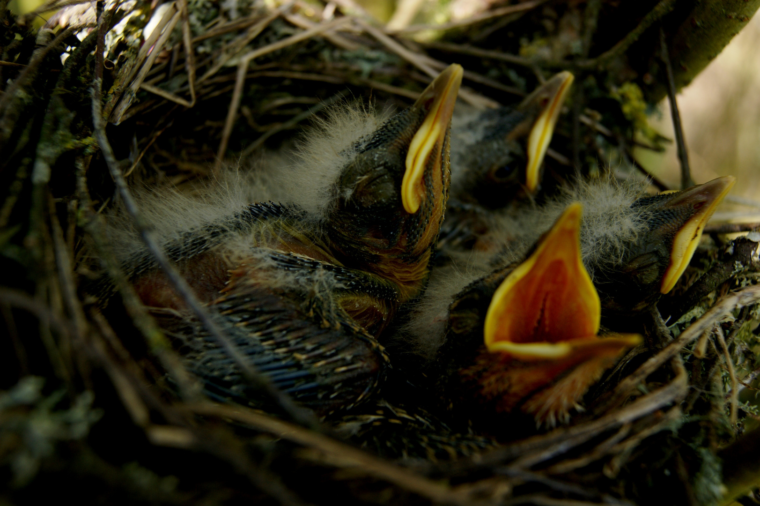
width across the baby bird at (x=308, y=260):
39mm
distance camera to the baby bird at (x=308, y=260):
91mm
